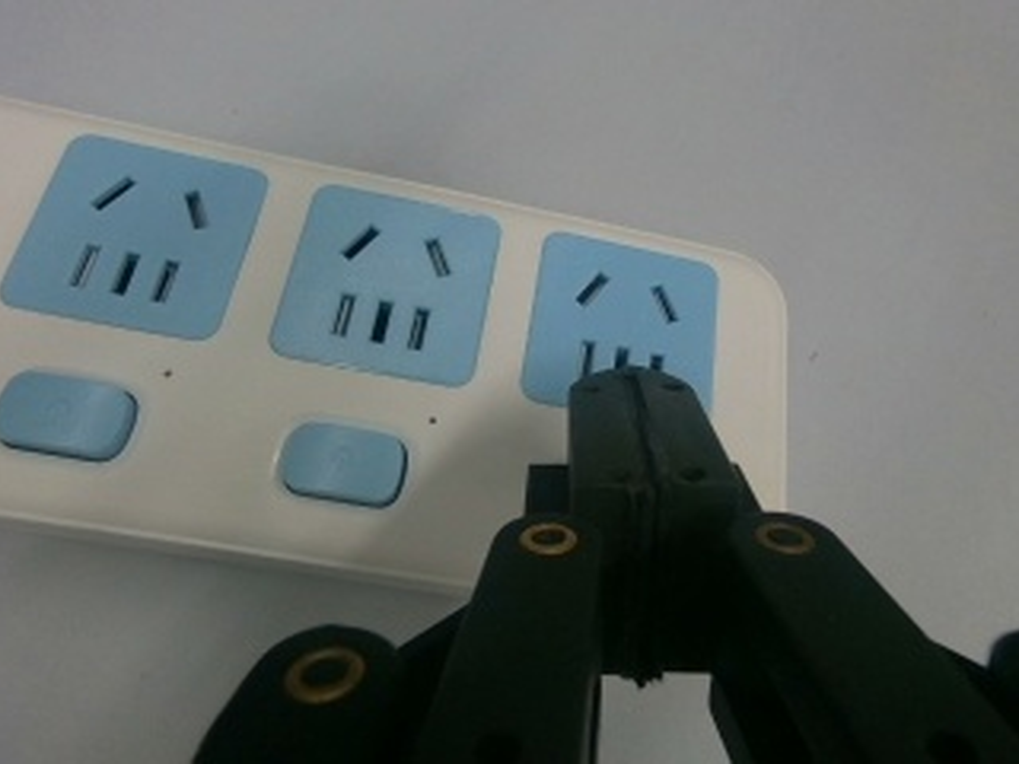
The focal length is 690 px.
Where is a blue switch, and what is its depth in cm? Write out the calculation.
Pixel: (65, 415)
Edges: (57, 452), (70, 377)
Size in the image = sqrt((70 - 57)^2 + (452 - 377)^2) = 76 px
Actual size ≈ 1.2 cm
Distance = focal length * actual size / size in the image = 690 * 1.2 / 76 = 10.9 cm
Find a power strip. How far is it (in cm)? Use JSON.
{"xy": [240, 351], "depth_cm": 11.2}
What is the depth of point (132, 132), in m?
0.122
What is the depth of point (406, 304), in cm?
11.9
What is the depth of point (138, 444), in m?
0.105
